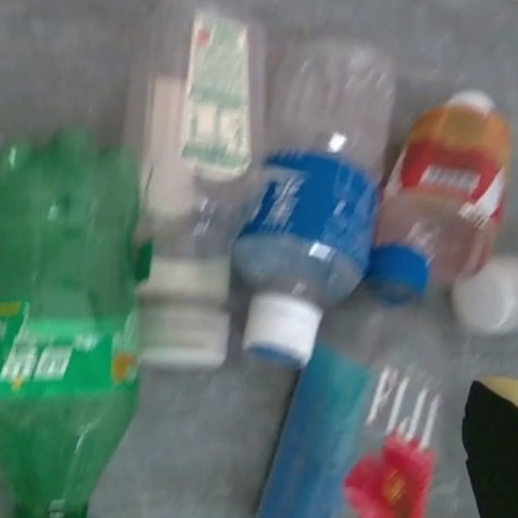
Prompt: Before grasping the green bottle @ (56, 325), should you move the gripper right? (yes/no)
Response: no

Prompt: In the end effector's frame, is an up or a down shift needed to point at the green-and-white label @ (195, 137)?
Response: down

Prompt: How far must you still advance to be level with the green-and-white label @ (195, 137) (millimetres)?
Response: around 173 millimetres

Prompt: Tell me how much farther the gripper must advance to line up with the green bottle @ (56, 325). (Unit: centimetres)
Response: around 10.1 centimetres

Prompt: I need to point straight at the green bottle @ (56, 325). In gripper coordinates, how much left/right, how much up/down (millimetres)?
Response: left by 49 millimetres / down by 65 millimetres

